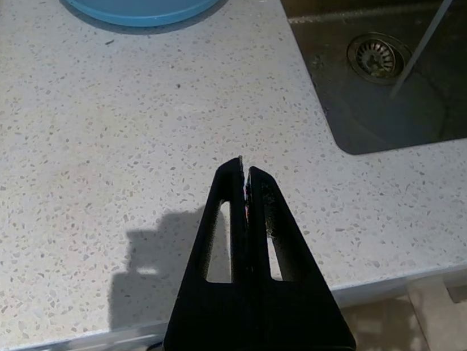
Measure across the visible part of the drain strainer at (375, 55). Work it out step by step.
Physical span ≈ 9.6 cm
Edge pixels: (351, 41), (401, 71)
Apparent span = √((401 - 351)² + (71 - 41)²) = 58 px
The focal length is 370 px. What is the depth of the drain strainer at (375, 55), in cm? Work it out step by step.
Distance = focal length × physical span / apparent span = 370 × 9.6 / 58 = 61.2 cm
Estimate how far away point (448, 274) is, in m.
0.271
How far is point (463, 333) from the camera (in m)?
1.004
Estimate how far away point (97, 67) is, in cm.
32.2
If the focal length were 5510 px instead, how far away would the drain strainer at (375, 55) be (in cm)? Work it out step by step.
Distance = focal length × physical span / apparent span = 5510 × 9.6 / 58 = 912.0 cm
